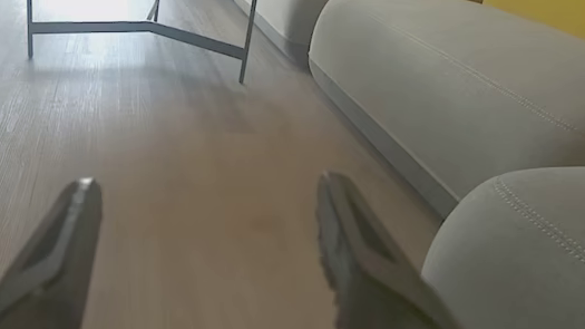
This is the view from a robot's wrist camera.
Estimate the distance that separates the surface at (563, 15) and the surface at (124, 150). Give it in m. 1.3
Please tell me the depth of the surface at (415, 135) as seen from the camera. Give it in m. 1.2
Estimate how far from the lens the surface at (563, 15) is. Give it in m. 1.7
Need to know if the surface at (281, 163) is further from the camera than the surface at (508, 145). True or false? true
What's the depth to the surface at (35, 88)? Give it in m. 1.5
